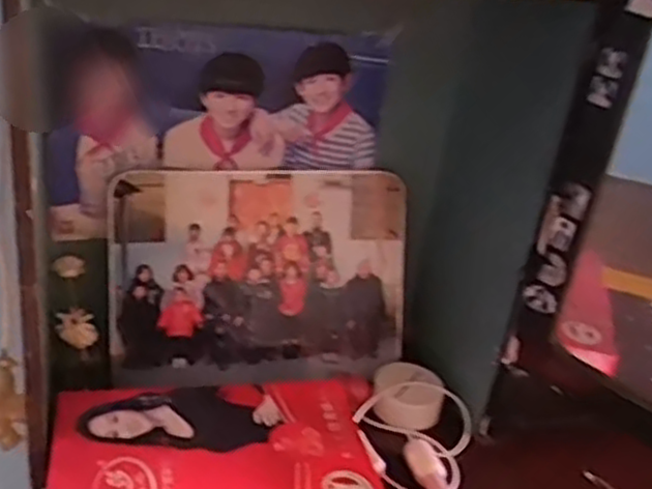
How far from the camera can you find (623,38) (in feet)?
2.52

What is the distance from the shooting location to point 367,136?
42.46 inches

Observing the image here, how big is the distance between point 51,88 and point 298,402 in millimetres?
479

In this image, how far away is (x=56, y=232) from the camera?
3.275 ft

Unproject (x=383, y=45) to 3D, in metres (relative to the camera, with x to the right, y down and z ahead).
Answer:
(0.076, -0.264, 1.016)

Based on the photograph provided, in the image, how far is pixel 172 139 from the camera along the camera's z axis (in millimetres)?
996

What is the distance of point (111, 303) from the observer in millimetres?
1006

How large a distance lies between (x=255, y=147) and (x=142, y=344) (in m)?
0.30

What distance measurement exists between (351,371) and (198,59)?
1.620 ft

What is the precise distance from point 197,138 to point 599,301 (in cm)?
76.3

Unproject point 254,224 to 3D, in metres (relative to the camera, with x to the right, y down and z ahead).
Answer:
(-0.098, -0.028, 1.048)

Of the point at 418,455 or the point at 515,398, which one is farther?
the point at 515,398

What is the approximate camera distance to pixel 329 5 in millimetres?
1028

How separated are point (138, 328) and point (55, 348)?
0.359ft

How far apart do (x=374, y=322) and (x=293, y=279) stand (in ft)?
0.46

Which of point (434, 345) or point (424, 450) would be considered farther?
point (434, 345)

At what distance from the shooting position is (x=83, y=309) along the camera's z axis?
3.333ft

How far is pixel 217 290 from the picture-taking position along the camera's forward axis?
1049mm

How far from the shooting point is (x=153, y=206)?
1.00 metres

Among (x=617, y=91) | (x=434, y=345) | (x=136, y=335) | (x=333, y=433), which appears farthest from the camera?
(x=434, y=345)

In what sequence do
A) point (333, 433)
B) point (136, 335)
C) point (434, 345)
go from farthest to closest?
point (434, 345), point (136, 335), point (333, 433)

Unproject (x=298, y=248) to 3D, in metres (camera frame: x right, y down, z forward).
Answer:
(-0.038, 0.005, 1.073)

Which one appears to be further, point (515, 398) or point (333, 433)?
point (515, 398)
